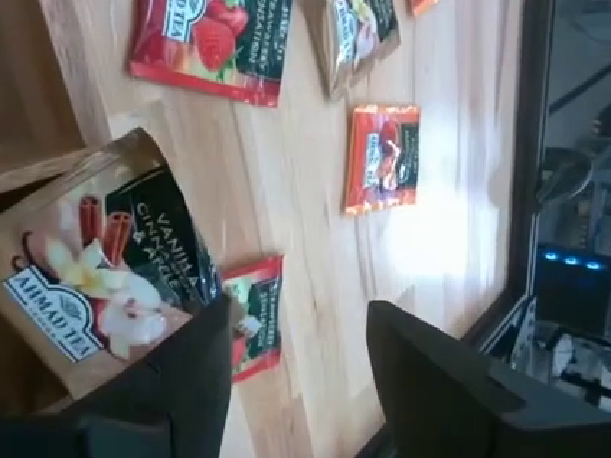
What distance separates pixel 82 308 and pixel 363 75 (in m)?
0.205

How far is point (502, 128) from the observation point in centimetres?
43.5

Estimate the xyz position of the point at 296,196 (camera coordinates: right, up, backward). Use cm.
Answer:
(-0.6, 1.7, -25.2)

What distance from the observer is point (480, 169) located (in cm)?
41.7

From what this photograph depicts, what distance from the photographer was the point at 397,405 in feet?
0.299

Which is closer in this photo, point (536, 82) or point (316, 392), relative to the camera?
point (316, 392)

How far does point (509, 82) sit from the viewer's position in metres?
0.424

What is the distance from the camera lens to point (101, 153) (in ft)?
0.382

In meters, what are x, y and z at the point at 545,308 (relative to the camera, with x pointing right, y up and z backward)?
(1.583, -0.534, -3.276)

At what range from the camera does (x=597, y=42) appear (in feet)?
10.396

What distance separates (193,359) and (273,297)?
17.7cm

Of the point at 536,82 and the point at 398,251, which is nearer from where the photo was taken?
the point at 398,251

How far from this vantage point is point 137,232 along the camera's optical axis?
0.403 ft

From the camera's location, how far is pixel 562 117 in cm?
311.8

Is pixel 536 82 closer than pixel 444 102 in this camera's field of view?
No

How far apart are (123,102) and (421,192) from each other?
0.237 meters

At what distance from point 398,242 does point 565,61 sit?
3.243 m

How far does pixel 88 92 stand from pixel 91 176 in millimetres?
21

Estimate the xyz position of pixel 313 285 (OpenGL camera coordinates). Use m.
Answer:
(0.004, -0.034, -0.280)

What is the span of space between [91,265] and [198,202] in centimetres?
8.5

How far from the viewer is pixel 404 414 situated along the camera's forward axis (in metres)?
0.088

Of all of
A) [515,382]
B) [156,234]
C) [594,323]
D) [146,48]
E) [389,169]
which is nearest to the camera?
[515,382]

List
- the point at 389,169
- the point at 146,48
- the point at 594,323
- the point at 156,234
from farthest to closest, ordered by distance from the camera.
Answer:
the point at 594,323
the point at 389,169
the point at 146,48
the point at 156,234
